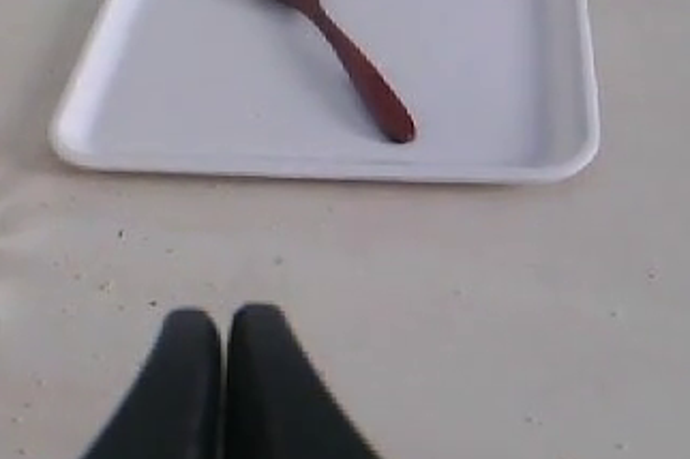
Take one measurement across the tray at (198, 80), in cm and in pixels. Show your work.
Actual span ≈ 26.0 cm
Edge pixels: (82, 54), (592, 54)
Apparent span = 592 - 82 = 510 px
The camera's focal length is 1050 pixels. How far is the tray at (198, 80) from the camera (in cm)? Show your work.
Distance = focal length * actual span / apparent span = 1050 * 26.0 / 510 = 53.5 cm
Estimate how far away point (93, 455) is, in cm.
8.5
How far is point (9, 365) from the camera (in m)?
0.44
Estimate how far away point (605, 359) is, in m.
0.40
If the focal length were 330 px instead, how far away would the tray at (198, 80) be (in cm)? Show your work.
Distance = focal length * actual span / apparent span = 330 * 26.0 / 510 = 16.8 cm
